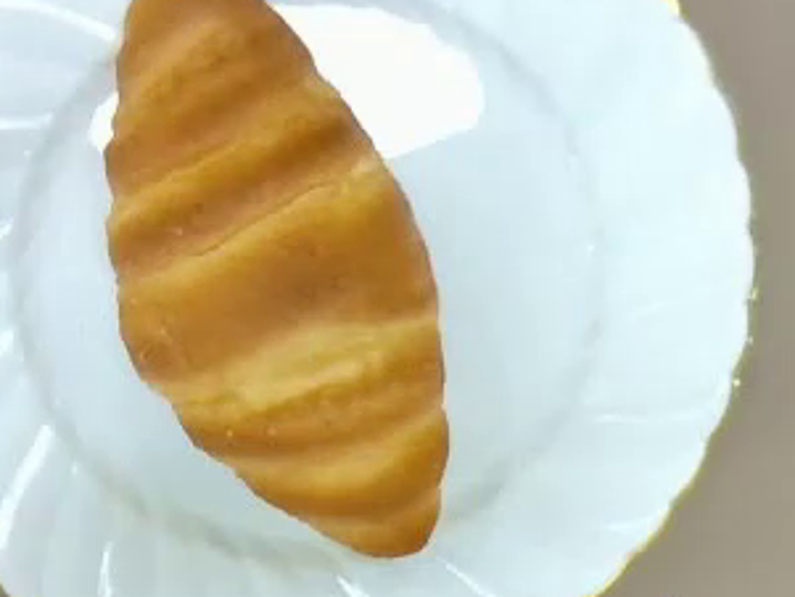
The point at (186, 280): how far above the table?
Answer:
0.041 metres
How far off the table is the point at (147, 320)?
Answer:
0.035 metres
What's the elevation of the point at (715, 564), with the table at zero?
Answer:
0.000 metres
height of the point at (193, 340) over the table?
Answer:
0.041 metres
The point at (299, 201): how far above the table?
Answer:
0.042 metres
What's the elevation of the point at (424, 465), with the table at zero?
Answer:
0.031 metres
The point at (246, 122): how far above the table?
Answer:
0.035 metres
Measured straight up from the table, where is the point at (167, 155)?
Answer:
0.032 metres
